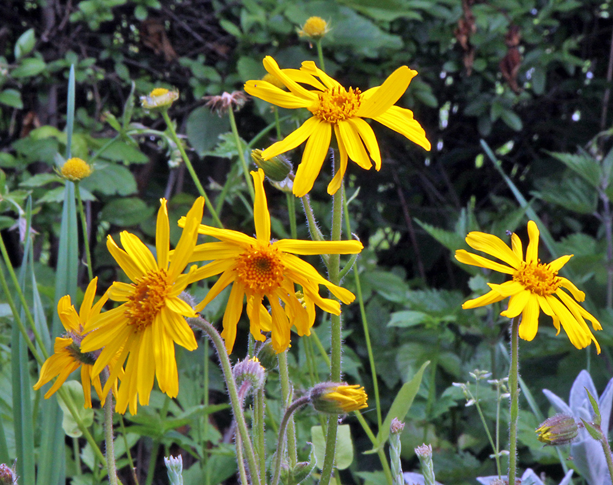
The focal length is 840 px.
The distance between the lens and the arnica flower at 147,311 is 0.25 meters.
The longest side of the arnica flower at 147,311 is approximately 0.06 meters.
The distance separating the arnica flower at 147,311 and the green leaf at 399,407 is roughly 0.10 meters.
